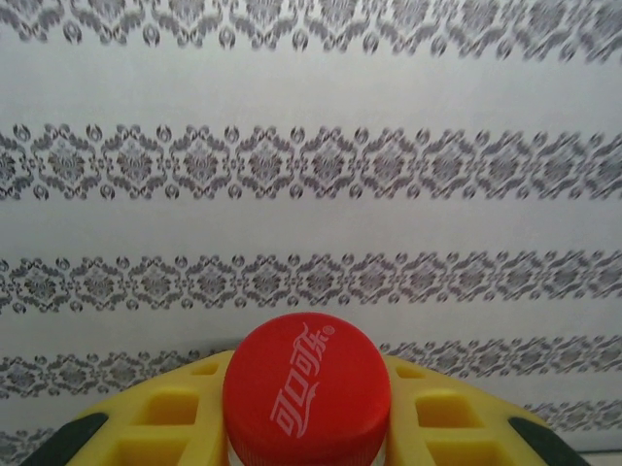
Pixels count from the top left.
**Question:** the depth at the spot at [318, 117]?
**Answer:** around 34.6 cm

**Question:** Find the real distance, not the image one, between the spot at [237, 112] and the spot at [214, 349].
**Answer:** around 28.5 cm

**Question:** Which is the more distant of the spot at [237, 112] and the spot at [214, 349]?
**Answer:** the spot at [214, 349]

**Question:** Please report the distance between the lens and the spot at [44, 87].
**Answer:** around 31.5 cm

